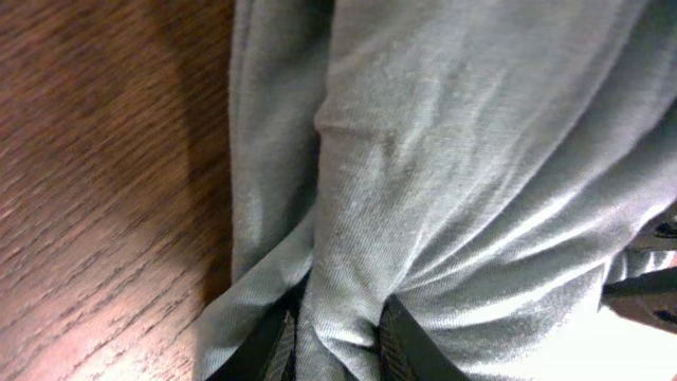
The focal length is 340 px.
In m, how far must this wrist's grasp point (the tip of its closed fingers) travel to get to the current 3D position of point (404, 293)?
0.021

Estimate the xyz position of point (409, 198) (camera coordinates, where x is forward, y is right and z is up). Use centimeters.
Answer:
(8.4, 1.7, -0.2)

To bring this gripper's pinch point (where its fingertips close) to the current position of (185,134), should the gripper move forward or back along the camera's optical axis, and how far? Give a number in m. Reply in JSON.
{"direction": "back", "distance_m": 0.020}

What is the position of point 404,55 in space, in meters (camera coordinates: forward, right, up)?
(0.075, 0.014, 0.030)

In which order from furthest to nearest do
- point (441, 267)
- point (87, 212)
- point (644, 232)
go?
point (644, 232)
point (441, 267)
point (87, 212)

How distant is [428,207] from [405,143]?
0.062 ft

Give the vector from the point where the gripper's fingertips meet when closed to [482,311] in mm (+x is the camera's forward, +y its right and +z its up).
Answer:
(13, 47, -5)

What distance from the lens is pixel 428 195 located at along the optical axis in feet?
0.285

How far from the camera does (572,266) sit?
0.115 meters

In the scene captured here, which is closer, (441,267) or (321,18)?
(321,18)

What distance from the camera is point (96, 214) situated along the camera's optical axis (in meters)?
0.073

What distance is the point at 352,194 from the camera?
79 mm

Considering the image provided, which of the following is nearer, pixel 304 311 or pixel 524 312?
pixel 304 311

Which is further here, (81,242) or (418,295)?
(418,295)

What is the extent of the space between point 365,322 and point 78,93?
8.0 cm

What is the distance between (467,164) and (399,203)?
0.91 inches

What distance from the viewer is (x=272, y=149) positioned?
0.266 ft

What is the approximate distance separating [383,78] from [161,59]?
0.151ft

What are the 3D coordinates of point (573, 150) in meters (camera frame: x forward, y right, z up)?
(0.104, 0.072, 0.012)

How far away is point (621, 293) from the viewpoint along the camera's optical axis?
0.119 m

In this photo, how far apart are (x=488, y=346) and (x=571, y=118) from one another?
0.077 m

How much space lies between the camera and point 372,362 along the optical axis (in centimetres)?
9.2

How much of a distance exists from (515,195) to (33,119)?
0.383ft

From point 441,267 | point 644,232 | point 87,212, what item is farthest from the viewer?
point 644,232

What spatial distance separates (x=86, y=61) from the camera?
0.064m

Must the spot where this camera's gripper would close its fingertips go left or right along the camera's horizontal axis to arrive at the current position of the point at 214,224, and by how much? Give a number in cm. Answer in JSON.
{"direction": "left", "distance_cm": 3.0}

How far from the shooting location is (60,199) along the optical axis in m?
0.070
